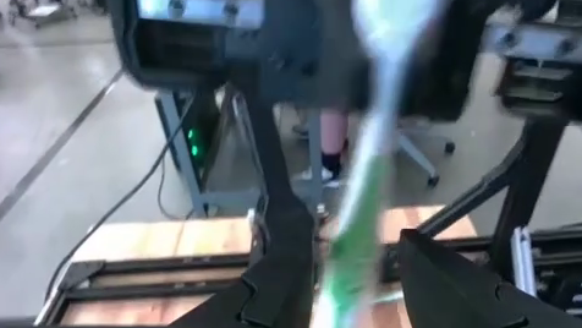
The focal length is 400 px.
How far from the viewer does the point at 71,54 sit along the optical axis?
13.900 ft

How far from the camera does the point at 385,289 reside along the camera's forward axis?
639 millimetres

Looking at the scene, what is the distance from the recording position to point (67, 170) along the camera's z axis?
8.259ft

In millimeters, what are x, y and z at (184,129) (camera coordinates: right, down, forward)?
(-448, -145, 1725)

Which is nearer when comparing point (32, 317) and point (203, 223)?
point (203, 223)

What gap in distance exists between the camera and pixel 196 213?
6.241 ft

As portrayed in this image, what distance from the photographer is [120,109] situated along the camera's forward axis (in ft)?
10.362

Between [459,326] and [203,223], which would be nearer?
[459,326]

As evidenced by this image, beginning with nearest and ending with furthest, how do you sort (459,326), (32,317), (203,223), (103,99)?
(459,326) < (203,223) < (32,317) < (103,99)

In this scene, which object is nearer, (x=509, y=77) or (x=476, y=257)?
(x=509, y=77)

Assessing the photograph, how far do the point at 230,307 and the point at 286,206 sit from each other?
51.9 centimetres

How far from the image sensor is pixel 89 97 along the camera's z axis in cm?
338.0

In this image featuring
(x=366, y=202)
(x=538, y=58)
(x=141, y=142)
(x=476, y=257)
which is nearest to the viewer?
(x=366, y=202)

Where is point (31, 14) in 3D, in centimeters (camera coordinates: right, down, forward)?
(-304.5, -175.7, 496.7)

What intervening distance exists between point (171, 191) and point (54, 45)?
3.211 m

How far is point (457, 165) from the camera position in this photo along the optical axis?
2281mm

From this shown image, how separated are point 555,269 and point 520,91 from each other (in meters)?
0.626

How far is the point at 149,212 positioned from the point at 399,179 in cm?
135.8

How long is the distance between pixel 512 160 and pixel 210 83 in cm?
47.6

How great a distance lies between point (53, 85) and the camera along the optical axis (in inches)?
141.92

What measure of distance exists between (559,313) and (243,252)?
682 mm

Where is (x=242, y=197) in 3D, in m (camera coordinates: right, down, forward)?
(-0.226, 0.162, 1.910)

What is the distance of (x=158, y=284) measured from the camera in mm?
675
